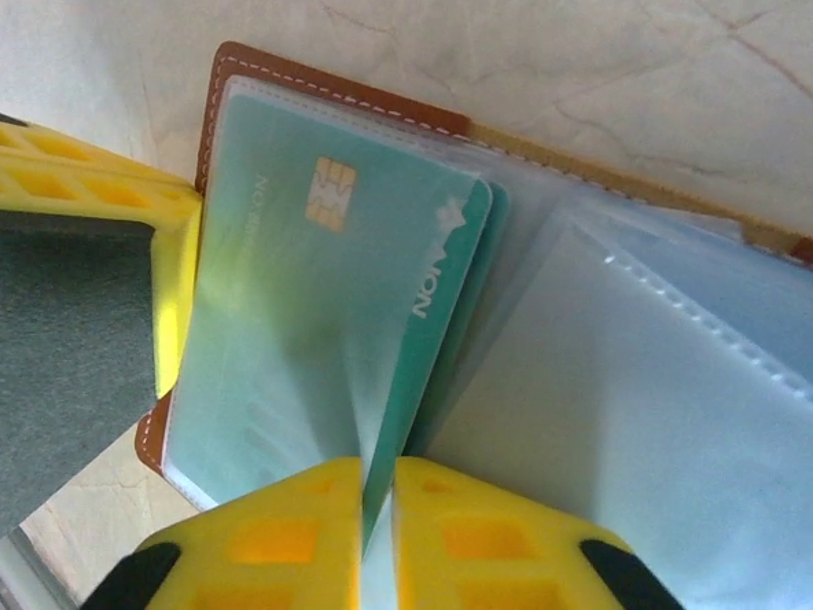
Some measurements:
Seen from the hand camera, aiming at the teal-green credit card at pixel x=306, y=308 calls for a shift up.
To line the gripper up with the teal-green credit card at pixel x=306, y=308, it needs to move 0.012 m to the left.
Along the gripper's pointing direction, the teal-green credit card at pixel x=306, y=308 lies ahead of the fingertips by 0.018 m.
